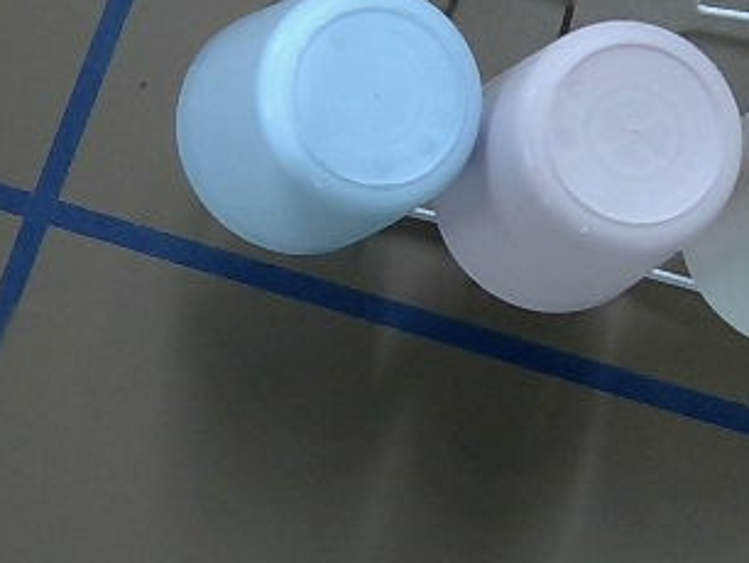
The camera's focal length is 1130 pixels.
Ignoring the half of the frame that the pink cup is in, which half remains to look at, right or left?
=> Left
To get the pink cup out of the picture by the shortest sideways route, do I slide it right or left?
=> Right
